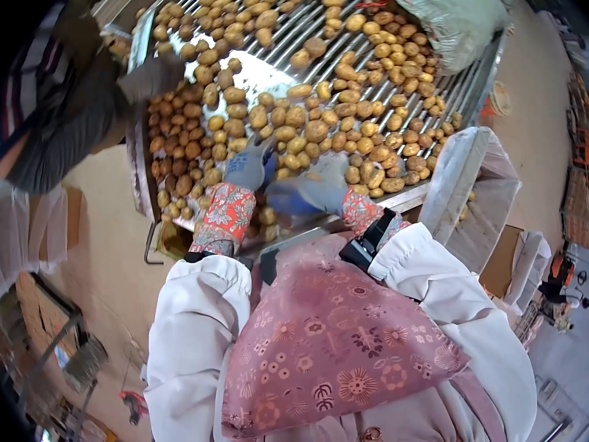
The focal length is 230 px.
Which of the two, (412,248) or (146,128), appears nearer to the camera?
(412,248)

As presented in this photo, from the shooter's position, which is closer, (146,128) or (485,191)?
(146,128)

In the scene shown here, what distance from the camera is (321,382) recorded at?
0.475ft

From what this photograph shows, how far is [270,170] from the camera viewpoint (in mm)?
433

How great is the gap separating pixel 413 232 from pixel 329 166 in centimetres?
29.4

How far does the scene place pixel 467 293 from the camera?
20.3 cm

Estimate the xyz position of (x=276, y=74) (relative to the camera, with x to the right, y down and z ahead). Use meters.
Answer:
(-0.050, -0.353, 0.463)

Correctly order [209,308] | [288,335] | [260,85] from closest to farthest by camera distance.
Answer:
[288,335], [209,308], [260,85]

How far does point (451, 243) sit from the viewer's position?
2.495 feet

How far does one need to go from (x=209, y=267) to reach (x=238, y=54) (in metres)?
0.50

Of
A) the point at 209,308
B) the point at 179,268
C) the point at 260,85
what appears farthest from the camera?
the point at 260,85

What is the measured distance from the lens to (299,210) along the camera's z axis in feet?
1.31

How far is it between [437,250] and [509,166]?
0.61m

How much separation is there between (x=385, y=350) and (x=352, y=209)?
9.32 inches

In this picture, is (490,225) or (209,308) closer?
(209,308)

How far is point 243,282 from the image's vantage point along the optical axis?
0.32 m

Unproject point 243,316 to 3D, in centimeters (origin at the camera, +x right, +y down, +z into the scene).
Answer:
(-8.0, 14.2, 31.6)

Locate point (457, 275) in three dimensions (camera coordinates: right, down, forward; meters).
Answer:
(0.216, 0.070, 0.237)

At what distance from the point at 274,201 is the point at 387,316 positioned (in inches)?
11.10

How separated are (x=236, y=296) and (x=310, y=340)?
0.521 feet

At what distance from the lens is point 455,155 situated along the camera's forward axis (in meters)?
0.51

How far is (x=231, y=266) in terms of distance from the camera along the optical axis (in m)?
0.32

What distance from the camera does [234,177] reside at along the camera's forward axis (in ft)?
1.27
